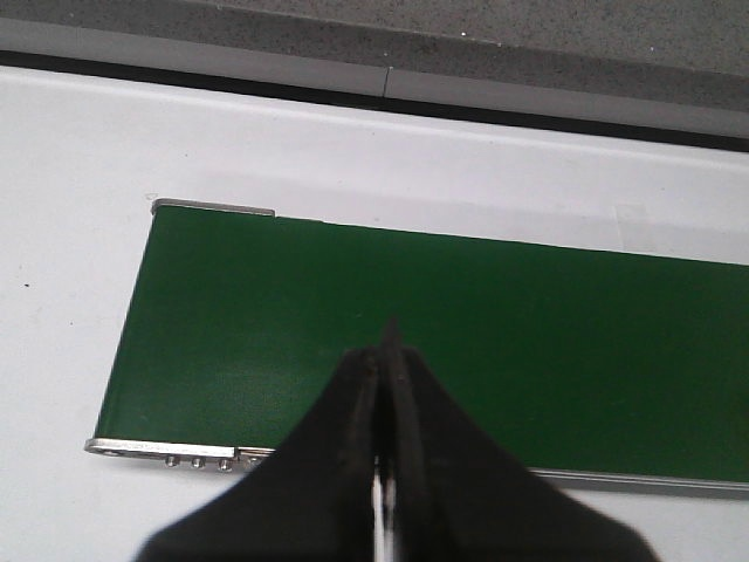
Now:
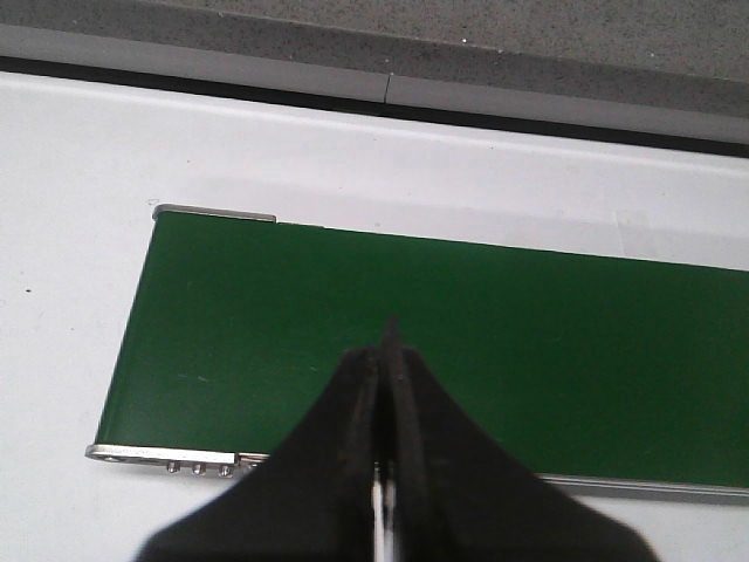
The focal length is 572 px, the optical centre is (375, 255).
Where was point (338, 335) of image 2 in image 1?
[338, 329]
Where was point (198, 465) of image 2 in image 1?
[197, 459]
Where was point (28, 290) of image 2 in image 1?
[27, 285]
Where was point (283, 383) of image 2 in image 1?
[283, 377]
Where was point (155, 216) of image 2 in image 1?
[153, 210]
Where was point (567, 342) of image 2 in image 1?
[566, 336]
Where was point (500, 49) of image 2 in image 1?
[499, 43]
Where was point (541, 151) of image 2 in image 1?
[540, 145]
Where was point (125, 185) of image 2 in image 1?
[124, 179]
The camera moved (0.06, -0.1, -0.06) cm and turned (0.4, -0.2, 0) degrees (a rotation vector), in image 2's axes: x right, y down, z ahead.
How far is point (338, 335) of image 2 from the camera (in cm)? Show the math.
Match in image 1: (338, 329)
Lens distortion: small
Corrected for the turn = (338, 329) rotated by (-0.4, 0.2, 0) degrees = (340, 333)
Shift in x = 340 − 338 = 2 px, too small to triangulate
Estimated depth ≈ 35.6 cm
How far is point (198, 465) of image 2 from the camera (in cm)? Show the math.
Match in image 1: (197, 459)
Lens distortion: small
Corrected for the turn = (197, 459) rotated by (-0.4, 0.2, 0) degrees = (199, 463)
Shift in y = 463 − 465 = -2 px, too small to triangulate
Estimated depth ≈ 31.7 cm
